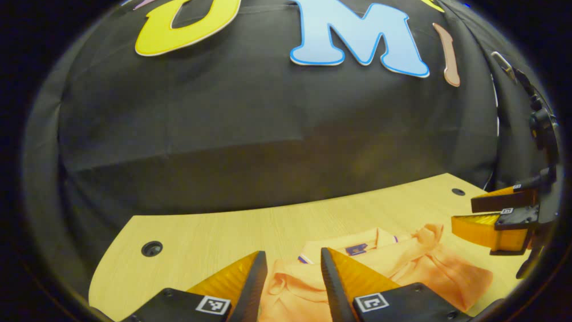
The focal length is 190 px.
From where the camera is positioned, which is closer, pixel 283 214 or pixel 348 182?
pixel 283 214

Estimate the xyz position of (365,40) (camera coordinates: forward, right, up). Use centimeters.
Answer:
(34.6, 20.1, 36.4)

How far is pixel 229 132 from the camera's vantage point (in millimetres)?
377

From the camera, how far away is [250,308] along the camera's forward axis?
0.061 m

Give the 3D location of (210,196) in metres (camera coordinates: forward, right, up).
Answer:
(0.410, -0.186, -0.096)

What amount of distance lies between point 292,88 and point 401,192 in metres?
0.446

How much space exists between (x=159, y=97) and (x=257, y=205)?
39.1 cm

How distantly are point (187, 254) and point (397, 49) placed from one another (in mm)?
759

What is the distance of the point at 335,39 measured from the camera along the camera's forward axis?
13.66 inches

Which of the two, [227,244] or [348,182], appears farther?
[348,182]

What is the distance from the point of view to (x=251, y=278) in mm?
86

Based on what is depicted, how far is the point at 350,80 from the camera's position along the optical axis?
0.377m

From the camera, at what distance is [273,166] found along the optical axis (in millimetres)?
411

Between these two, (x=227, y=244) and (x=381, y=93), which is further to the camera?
(x=381, y=93)

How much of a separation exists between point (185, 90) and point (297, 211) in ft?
1.365

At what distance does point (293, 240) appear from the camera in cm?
31.6

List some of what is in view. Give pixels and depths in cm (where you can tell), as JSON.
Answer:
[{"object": "orange polo shirt", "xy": [297, 310], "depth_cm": 16.2}, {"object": "crumpled sleeve", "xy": [441, 265]}, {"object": "light wooden table", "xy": [201, 236], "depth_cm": 32.3}]

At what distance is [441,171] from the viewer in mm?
536
